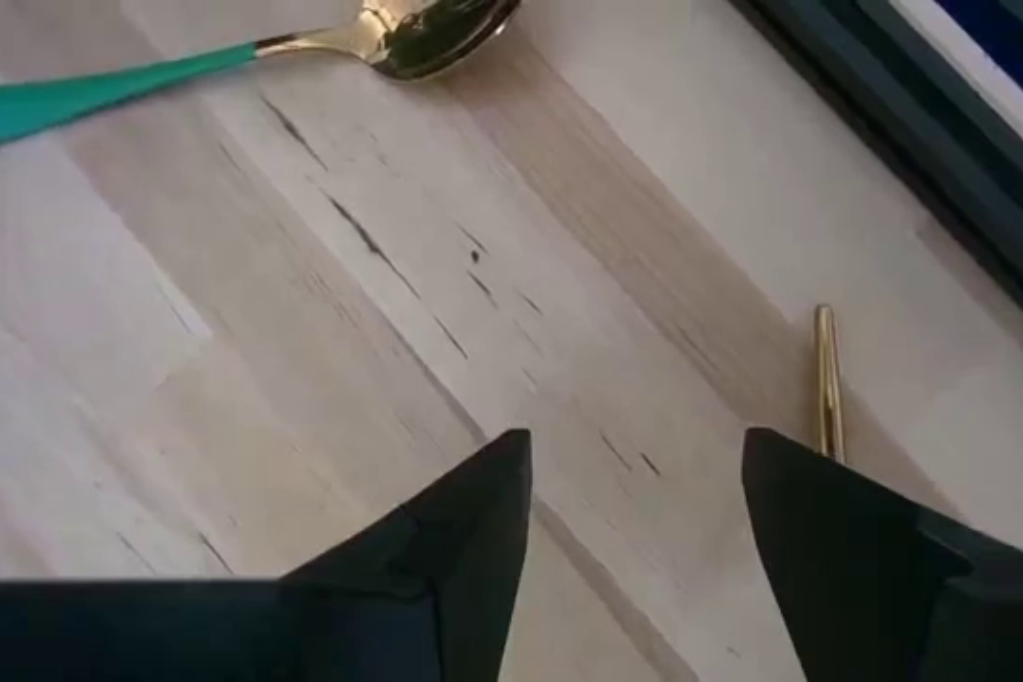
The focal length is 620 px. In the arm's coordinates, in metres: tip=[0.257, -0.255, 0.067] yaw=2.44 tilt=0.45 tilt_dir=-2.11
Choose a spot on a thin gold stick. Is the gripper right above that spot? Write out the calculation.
Thin gold stick: at (828, 379)
Spot straight below the gripper: (631, 430)
Offset right in the image ~ 0.055 m
Offset up in the image ~ 0.015 m
Image right, in the arm's axes = (cos(yaw), sin(yaw)) = (cos(2.44), sin(2.44)) = (-0.764, 0.645)
Image up, in the arm's axes = (-sin(yaw), cos(yaw)) = (-0.645, -0.764)
Move = offset right * image right + offset up * image up = 0.055 * (-0.764, 0.645) + 0.015 * (-0.645, -0.764) = (-0.052, 0.024) m
Target = tip + move = (0.257, -0.255) + (-0.052, 0.024) = (0.205, -0.231) m
Distance to move = sqrt((-0.052)**2 + 0.024**2) = 0.057 m
Lined up (within 0.02 m)? 0.057 >= 0.02, so no
